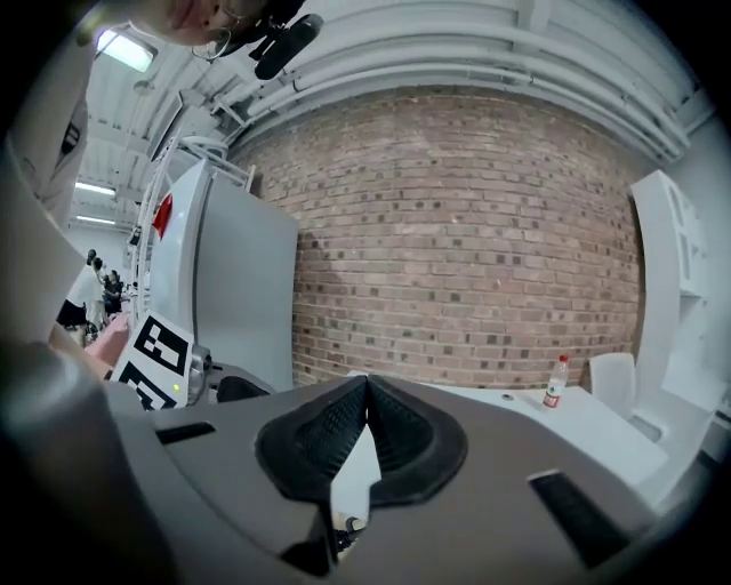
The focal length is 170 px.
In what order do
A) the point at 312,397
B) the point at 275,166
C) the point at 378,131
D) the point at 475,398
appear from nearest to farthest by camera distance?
the point at 312,397 → the point at 475,398 → the point at 378,131 → the point at 275,166

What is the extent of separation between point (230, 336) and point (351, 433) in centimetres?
65.8

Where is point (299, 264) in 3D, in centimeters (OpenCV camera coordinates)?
(-38.9, -14.7, 93.7)

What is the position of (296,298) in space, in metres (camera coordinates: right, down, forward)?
(-0.411, 0.048, 0.944)

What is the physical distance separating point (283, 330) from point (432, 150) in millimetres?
1209

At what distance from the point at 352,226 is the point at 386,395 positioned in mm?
857

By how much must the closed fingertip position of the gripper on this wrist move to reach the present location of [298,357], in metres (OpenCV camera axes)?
(-0.404, 0.341, 0.836)

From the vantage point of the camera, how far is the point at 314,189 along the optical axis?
0.915m

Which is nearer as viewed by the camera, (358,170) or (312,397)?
(312,397)

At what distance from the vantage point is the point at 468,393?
625mm

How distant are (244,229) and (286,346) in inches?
23.72

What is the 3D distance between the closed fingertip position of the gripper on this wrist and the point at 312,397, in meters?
0.043

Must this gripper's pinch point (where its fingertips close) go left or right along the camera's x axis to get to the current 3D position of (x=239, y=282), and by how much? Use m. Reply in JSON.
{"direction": "left", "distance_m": 0.466}

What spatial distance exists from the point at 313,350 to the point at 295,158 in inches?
49.88

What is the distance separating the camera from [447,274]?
718 mm

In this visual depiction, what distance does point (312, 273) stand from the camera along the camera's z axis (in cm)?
91.2

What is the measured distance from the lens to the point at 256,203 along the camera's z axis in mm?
574

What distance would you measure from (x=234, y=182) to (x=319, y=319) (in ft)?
3.842

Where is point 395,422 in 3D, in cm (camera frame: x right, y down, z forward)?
(1.3, 6.2, 6.9)

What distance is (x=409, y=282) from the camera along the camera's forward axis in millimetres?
765

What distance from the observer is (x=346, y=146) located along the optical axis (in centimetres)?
85.8

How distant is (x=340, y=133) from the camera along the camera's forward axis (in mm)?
872

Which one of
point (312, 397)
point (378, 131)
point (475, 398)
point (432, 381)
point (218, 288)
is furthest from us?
point (378, 131)

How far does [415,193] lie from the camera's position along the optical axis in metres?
0.753

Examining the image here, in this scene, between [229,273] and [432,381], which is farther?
[432,381]

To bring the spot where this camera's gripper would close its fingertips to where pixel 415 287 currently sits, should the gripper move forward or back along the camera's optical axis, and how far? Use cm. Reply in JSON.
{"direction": "forward", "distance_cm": 65.1}

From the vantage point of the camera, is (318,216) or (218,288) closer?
(218,288)
